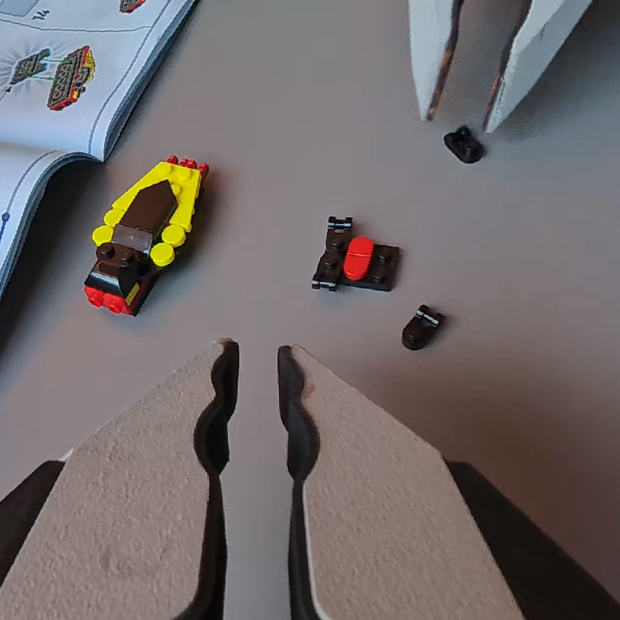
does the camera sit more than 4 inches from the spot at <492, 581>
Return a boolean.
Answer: False
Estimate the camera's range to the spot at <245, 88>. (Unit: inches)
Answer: 10.4 inches
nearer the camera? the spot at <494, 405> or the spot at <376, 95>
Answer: The spot at <494, 405>
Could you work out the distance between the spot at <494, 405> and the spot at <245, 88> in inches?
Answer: 6.5 inches
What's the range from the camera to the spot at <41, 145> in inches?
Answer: 10.1 inches
